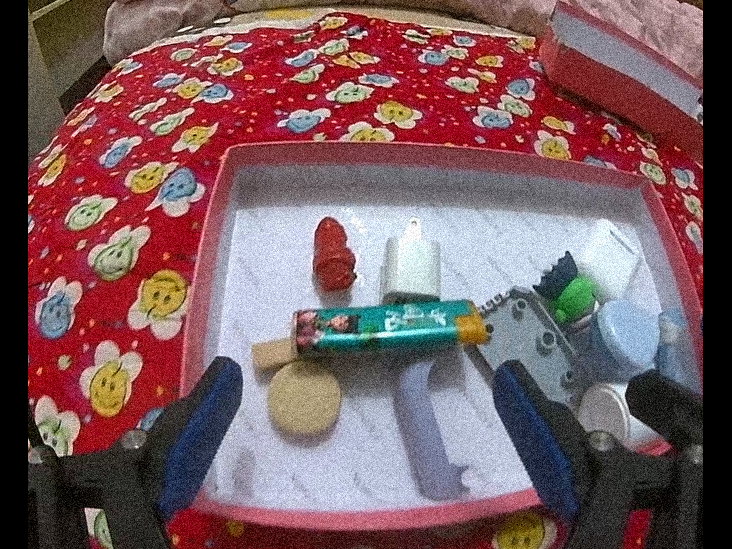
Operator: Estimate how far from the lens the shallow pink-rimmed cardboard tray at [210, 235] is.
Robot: ~159 millimeters
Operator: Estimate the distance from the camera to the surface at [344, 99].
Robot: ~273 millimeters
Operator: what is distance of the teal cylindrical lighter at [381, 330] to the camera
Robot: ~146 millimeters
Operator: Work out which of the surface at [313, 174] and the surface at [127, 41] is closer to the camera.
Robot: the surface at [313, 174]
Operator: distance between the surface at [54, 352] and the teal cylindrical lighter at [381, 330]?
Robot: ~179 millimeters
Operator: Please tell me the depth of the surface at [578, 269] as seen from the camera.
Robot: ~181 millimeters
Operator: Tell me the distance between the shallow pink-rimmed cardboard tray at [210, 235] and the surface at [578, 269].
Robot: ~190 millimeters
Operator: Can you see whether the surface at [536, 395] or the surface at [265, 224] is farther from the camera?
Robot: the surface at [265, 224]
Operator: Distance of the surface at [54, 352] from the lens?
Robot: ~149 millimeters
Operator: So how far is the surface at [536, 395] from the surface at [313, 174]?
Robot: ~157 millimeters
